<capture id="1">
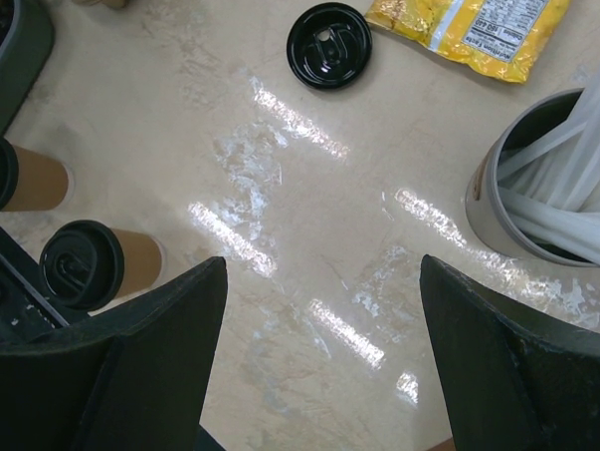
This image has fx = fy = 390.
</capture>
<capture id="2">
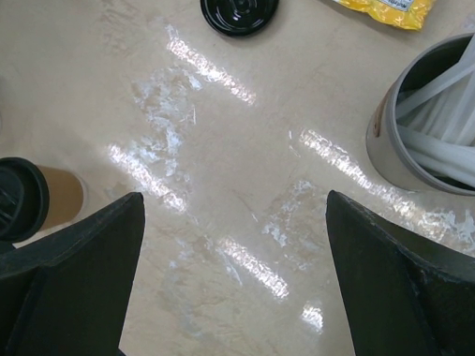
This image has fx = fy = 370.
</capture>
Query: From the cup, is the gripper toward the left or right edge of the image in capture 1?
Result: right
